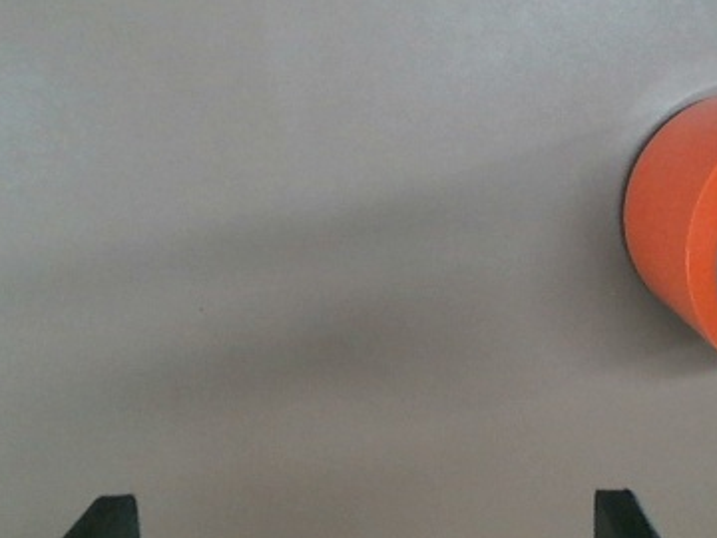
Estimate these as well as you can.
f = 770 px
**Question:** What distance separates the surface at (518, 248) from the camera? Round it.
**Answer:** Around 60 centimeters.

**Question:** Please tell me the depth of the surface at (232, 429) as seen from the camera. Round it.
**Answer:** About 67 centimeters.

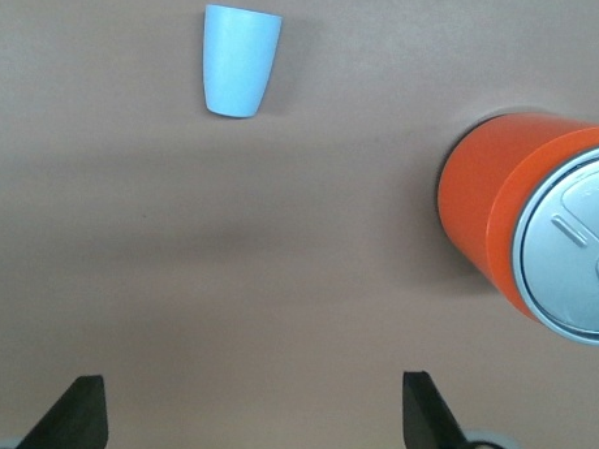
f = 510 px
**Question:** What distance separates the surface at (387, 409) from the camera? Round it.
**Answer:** Around 67 centimeters.

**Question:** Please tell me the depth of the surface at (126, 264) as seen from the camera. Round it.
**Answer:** About 62 centimeters.

